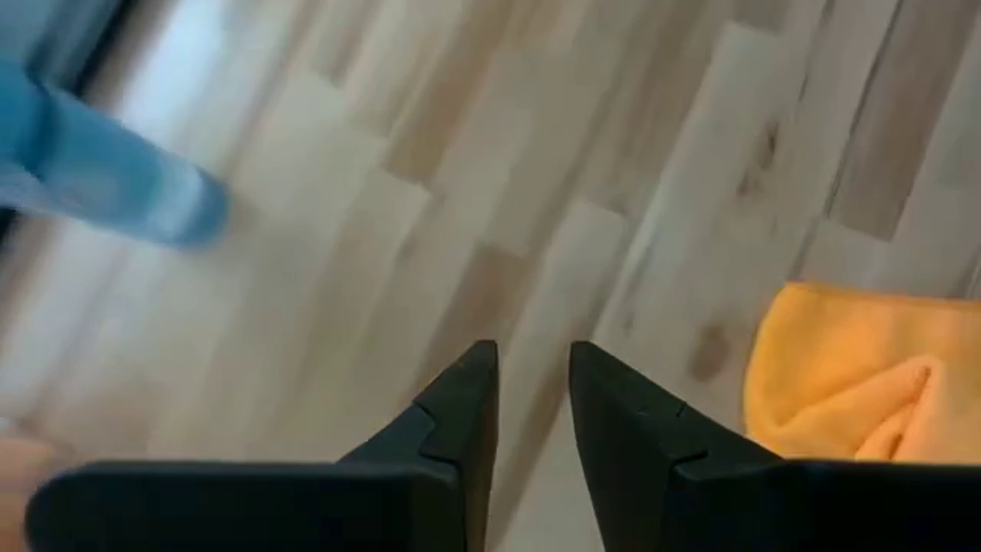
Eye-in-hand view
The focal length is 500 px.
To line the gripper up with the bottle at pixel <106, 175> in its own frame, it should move 0.206 meters to the left and 0.021 meters up.
